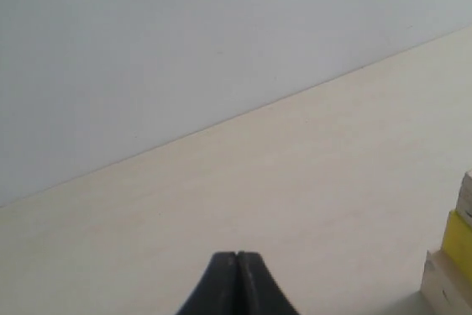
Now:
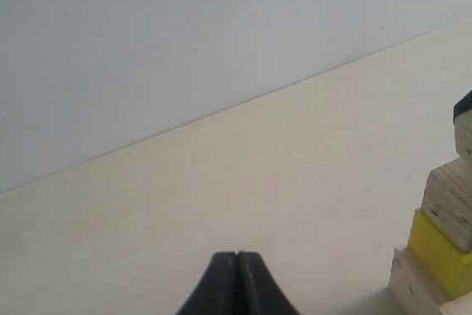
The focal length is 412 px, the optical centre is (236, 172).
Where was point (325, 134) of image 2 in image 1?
[352, 134]
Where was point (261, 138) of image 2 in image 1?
[287, 138]
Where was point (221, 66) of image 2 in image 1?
[246, 67]
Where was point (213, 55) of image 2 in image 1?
[239, 57]
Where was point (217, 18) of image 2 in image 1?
[242, 20]
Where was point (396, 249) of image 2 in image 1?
[429, 251]
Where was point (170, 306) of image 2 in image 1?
hidden
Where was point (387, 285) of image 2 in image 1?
[419, 288]
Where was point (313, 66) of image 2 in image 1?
[340, 66]
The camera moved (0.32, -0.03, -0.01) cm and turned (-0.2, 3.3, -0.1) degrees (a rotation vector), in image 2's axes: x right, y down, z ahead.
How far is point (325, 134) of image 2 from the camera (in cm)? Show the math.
Match in image 1: (352, 134)
Lens distortion: small
Corrected for the turn = (352, 134) rotated by (0.2, -3.3, 0.1) degrees = (327, 133)
Parallax in x = 327 - 325 = 2 px, too small to triangulate
Estimated depth ≈ 63.0 cm
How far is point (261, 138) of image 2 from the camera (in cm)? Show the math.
Match in image 1: (287, 138)
Lens distortion: small
Corrected for the turn = (287, 138) rotated by (0.2, -3.3, 0.1) degrees = (263, 137)
Parallax in x = 263 - 261 = 2 px, too small to triangulate
Estimated depth ≈ 65.2 cm
